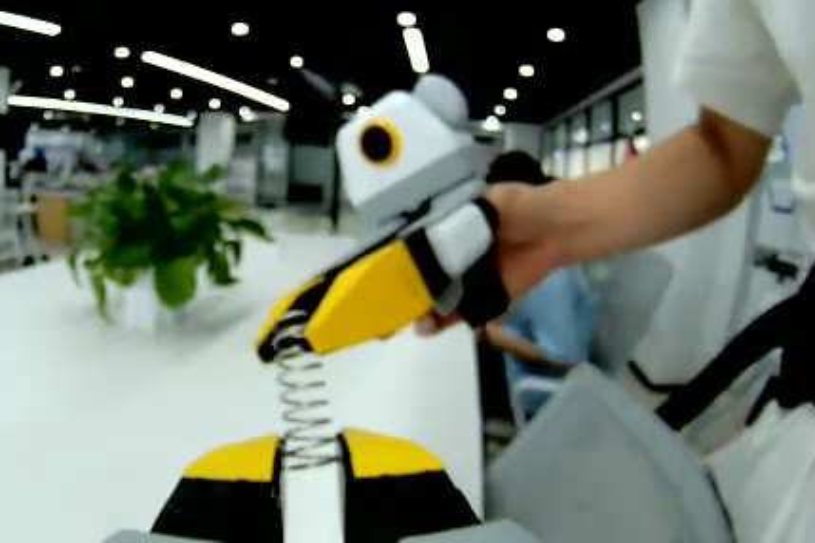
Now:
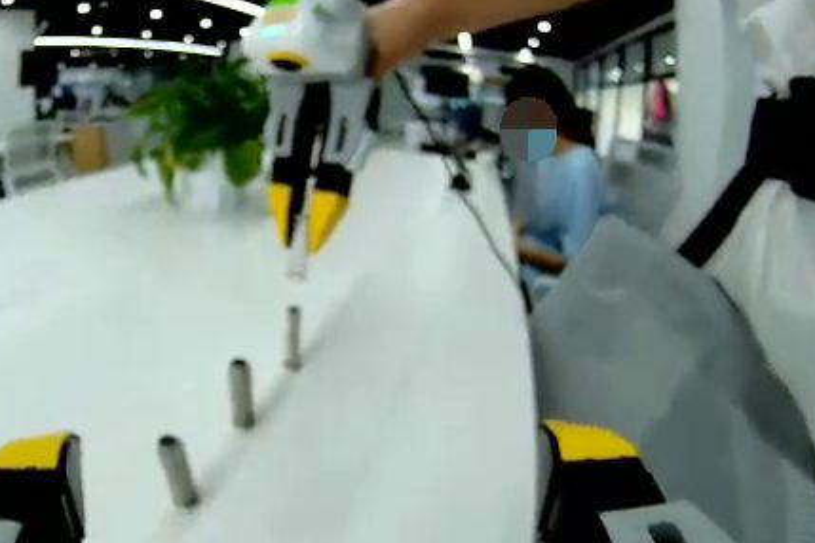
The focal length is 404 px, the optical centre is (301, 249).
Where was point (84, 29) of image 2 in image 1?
[57, 92]
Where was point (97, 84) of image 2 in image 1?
[69, 148]
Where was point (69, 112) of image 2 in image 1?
[39, 176]
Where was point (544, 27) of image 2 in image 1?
[510, 94]
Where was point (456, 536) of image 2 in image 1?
out of view
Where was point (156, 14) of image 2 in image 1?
[127, 82]
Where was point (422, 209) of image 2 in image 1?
hidden
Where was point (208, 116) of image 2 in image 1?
[138, 230]
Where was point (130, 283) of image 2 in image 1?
[47, 427]
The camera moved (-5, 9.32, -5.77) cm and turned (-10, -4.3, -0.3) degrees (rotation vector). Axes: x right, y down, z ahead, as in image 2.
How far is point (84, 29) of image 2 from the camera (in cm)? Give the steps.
In image 1: (57, 92)
Lens distortion: too large to triangulate
Estimated depth: about 479.1 cm
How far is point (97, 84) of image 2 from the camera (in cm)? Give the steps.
In image 1: (69, 148)
Lens distortion: too large to triangulate
Estimated depth: about 499.8 cm
